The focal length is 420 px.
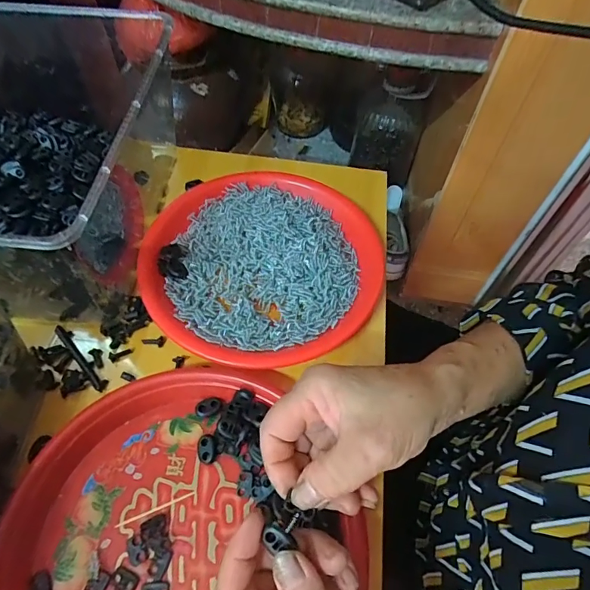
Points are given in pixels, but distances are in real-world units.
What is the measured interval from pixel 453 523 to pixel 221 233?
32.7 cm

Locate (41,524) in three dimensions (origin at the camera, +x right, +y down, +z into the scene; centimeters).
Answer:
(-17.9, 16.2, 29.8)

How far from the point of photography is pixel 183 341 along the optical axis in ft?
1.17

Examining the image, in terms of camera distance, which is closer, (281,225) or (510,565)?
(510,565)

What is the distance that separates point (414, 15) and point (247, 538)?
24.62 inches

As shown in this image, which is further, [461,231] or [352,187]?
[461,231]

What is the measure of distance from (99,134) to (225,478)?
397 millimetres

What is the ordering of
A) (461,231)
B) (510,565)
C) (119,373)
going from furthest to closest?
(461,231) → (119,373) → (510,565)

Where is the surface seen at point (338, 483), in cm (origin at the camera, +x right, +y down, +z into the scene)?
(2.2, 9.4, 21.1)

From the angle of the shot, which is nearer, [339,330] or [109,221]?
[339,330]

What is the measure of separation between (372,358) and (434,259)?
1.924ft

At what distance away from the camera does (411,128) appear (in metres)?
0.98

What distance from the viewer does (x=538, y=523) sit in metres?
0.21

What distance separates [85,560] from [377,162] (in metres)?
1.05

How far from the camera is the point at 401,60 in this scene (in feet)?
1.97

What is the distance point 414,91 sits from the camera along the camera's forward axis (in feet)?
2.89

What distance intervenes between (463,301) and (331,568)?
91.4 cm

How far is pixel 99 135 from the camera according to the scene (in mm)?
478

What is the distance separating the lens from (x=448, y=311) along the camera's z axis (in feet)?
3.40

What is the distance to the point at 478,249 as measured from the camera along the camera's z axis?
34.52 inches

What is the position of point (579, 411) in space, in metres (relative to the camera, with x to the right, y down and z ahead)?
(0.147, 0.060, 0.219)

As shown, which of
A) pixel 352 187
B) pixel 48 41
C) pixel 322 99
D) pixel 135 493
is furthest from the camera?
pixel 322 99

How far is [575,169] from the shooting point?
0.70 meters
